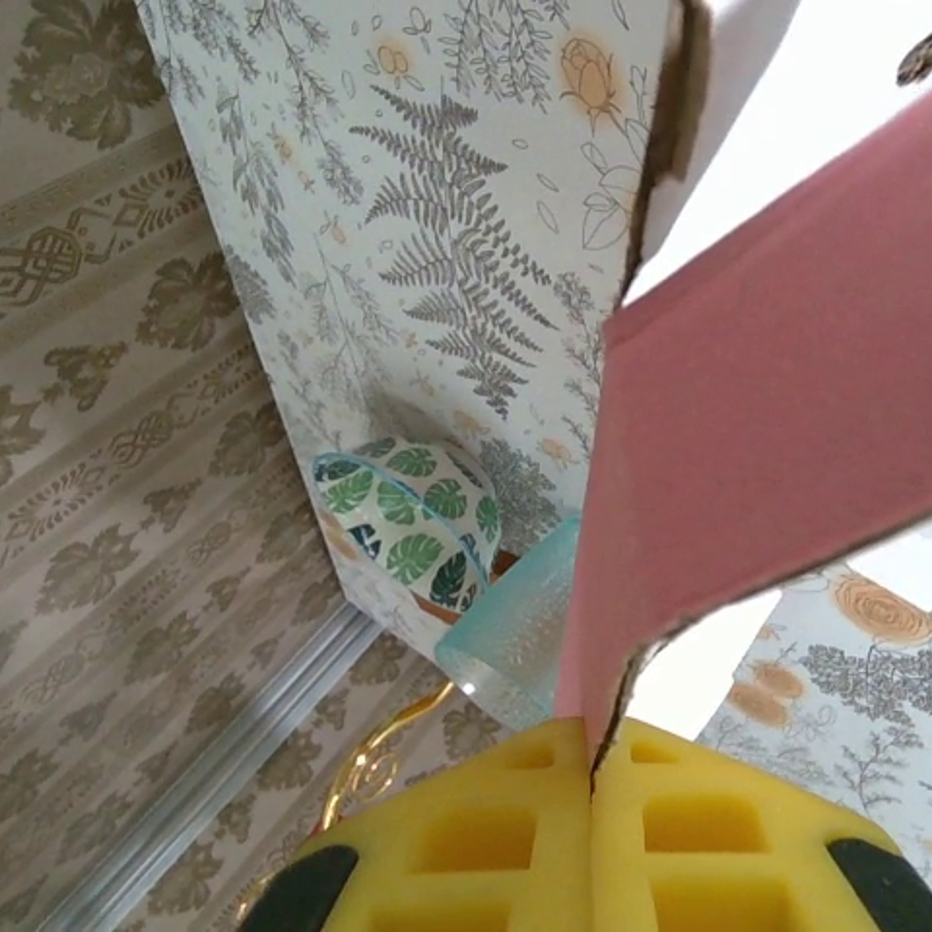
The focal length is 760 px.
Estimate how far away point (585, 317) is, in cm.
29.2
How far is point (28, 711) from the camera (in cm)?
52.0
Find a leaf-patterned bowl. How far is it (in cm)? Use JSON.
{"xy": [391, 519], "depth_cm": 46.6}
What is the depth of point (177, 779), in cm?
74.3
